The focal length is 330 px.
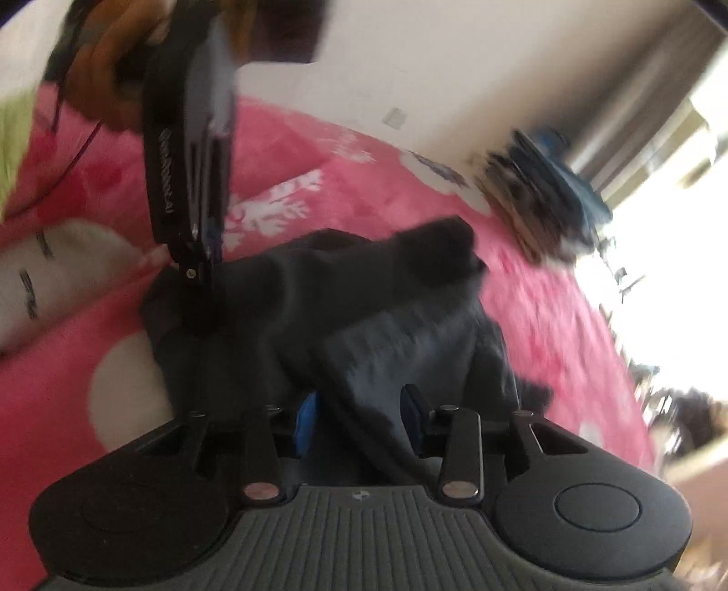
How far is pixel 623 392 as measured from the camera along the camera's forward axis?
0.574 metres

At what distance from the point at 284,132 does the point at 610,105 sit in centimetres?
171.1

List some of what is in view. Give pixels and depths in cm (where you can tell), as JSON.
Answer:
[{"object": "garment", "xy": [364, 309]}, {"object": "white pillow", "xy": [46, 282]}, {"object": "white wall", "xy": [455, 68], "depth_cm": 111.3}]

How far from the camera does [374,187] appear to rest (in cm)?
40.8

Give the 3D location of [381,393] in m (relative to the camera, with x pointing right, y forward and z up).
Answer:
(0.013, 0.186, -0.045)

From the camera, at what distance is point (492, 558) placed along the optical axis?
37 mm

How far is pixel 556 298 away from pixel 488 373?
1.486 ft

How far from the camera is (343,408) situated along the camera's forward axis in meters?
0.177

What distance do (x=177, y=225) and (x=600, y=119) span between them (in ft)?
6.153

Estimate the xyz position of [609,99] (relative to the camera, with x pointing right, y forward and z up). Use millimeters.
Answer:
(1266, 1064, 1088)

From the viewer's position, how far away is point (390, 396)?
188 mm

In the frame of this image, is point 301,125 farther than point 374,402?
Yes

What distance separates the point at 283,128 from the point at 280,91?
2.934 feet

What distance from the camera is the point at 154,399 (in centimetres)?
15.7

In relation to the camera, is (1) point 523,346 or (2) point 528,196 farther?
(2) point 528,196

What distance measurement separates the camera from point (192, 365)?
0.564ft

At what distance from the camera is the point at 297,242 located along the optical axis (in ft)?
0.866

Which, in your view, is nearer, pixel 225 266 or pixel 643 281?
pixel 225 266
